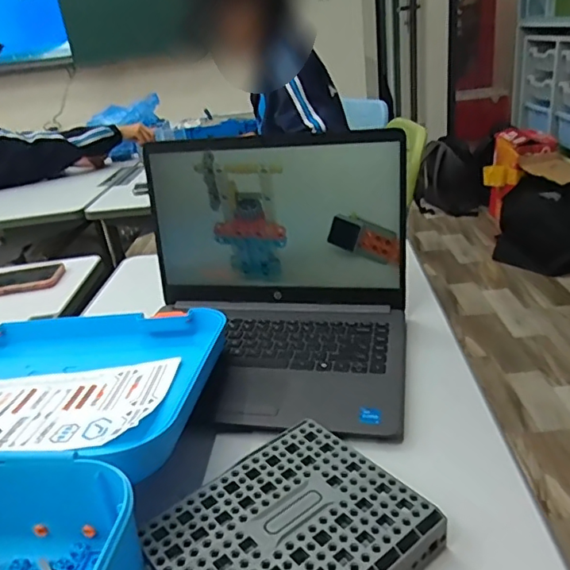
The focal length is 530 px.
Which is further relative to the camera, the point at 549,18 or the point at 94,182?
the point at 549,18

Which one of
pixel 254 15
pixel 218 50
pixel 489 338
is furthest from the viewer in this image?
pixel 489 338

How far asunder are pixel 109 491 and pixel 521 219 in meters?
2.026

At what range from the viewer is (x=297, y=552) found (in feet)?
1.139

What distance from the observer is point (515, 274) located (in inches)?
78.13

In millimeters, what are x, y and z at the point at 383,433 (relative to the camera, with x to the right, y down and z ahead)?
(86, 131, 466)

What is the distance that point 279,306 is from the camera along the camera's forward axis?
0.677 meters

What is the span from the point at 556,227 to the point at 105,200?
1.602 m

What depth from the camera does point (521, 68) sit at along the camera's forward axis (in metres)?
2.378

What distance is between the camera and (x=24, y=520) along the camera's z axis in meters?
0.393

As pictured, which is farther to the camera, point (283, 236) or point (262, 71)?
point (262, 71)

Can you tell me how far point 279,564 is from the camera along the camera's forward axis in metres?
0.341

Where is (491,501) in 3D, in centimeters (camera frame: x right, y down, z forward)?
(15.6, 16.4, 40.3)

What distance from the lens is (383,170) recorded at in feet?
1.946

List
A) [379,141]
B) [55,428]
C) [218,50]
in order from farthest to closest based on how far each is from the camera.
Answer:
[218,50] > [379,141] > [55,428]

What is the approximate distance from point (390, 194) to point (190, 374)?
0.297m

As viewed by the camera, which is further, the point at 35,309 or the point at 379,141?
the point at 35,309

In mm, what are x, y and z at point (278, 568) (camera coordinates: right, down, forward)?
(-4, 180, 339)

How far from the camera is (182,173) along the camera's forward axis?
650 mm

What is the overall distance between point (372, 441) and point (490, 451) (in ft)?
0.317

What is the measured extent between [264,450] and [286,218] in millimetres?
304

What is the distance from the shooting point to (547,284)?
188.9 centimetres

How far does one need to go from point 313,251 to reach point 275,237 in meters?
0.051
